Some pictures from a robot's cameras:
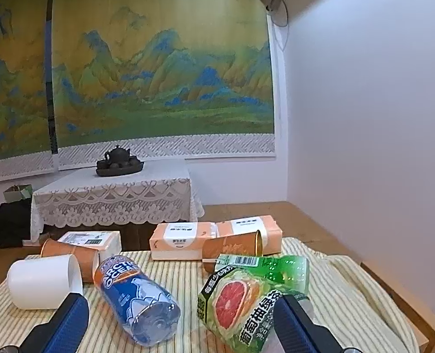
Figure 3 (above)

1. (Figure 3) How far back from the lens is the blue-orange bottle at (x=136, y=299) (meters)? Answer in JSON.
{"value_m": 0.25}
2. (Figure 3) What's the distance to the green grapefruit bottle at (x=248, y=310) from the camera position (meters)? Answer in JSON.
{"value_m": 0.22}
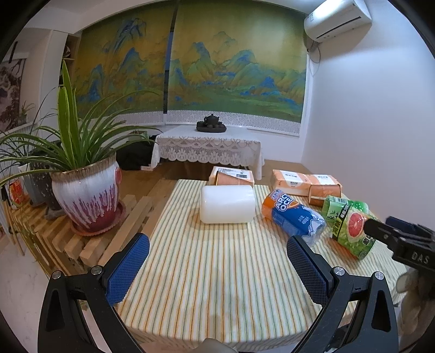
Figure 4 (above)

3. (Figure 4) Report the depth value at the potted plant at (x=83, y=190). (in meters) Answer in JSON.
{"value_m": 0.21}
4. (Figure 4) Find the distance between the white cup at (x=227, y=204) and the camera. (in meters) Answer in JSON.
{"value_m": 0.29}
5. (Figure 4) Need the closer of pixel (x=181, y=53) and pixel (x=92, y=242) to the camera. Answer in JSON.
{"value": "pixel (x=92, y=242)"}
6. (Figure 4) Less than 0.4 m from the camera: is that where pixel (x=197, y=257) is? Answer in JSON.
{"value": true}
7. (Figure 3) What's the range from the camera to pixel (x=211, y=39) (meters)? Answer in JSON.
{"value_m": 1.73}
